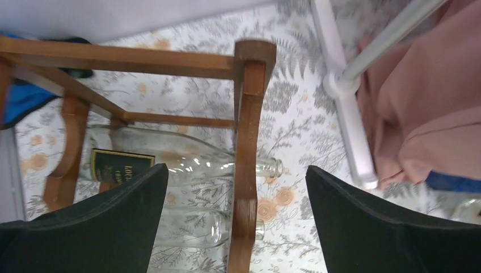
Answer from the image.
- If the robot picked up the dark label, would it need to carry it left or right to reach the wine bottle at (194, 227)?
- Right.
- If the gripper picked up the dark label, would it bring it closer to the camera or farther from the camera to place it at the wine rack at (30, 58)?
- Closer.
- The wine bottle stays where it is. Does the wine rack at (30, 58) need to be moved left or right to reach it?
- Right.
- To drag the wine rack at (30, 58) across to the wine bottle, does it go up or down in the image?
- Down.
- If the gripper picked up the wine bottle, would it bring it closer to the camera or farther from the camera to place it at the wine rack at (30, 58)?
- Closer.
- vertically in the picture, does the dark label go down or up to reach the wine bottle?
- Down.
